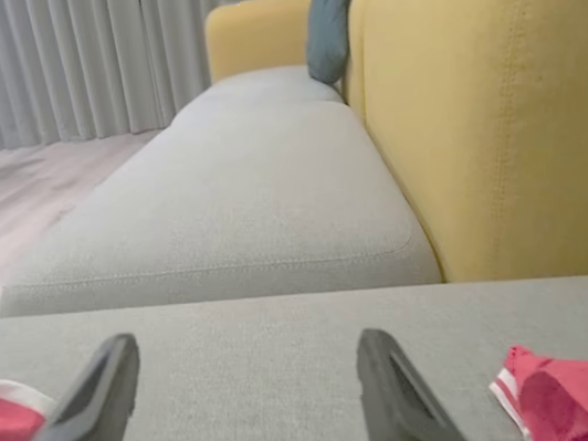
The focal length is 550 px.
point (22, 157) camera distance: 11.4 feet.
nearer of point (301, 83) and point (210, 35): Point (301, 83).
point (282, 33) farther than point (565, 238) by: 7.2 feet.
point (181, 408) depth value: 1.0 feet.
point (295, 112) camera depth: 4.7 feet.
point (282, 33) ↔ point (22, 157) distance: 6.2 feet.
